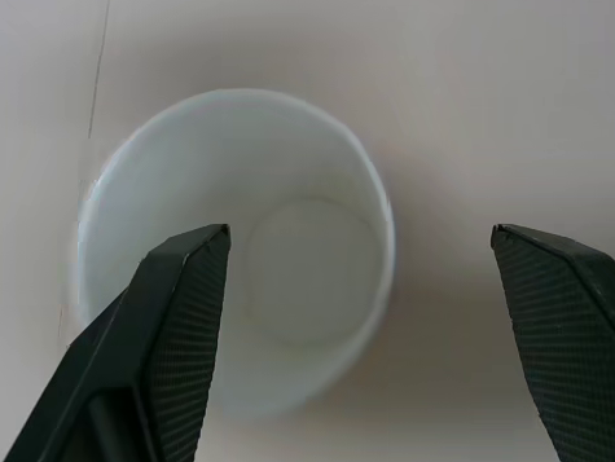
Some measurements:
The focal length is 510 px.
The spot at (212, 286) has a depth from the camera of 90 mm.
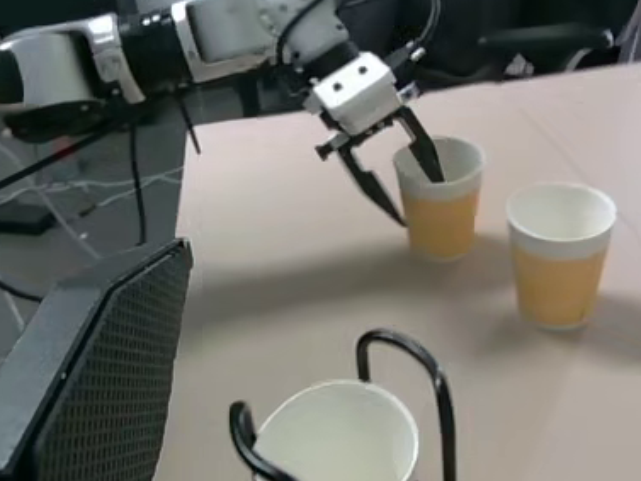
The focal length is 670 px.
The spot at (225, 247) has a depth from the camera of 584 mm.
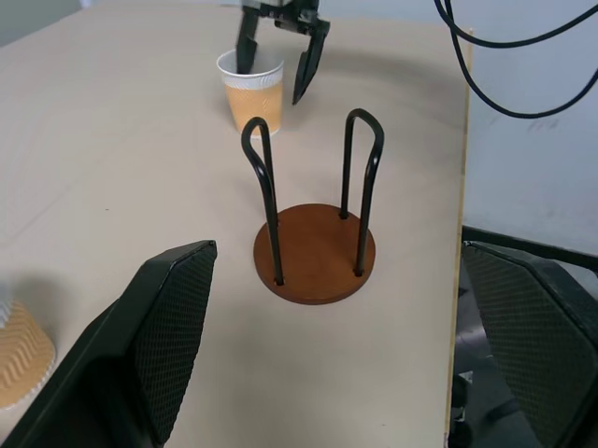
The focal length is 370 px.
The spot at (146, 273) has a depth from the camera of 74 mm.
